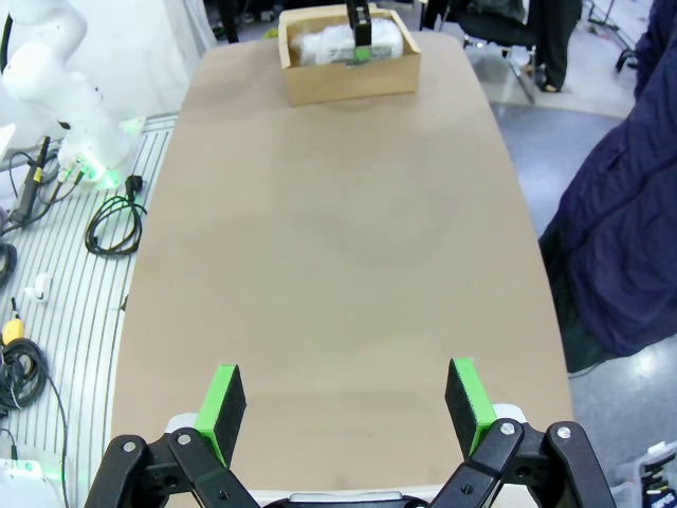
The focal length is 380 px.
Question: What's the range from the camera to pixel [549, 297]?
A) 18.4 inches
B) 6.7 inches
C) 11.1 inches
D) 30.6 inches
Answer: A) 18.4 inches

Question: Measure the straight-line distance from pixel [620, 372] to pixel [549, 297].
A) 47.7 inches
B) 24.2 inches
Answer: A) 47.7 inches

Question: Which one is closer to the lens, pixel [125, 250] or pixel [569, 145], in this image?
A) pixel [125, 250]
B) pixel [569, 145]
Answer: A) pixel [125, 250]

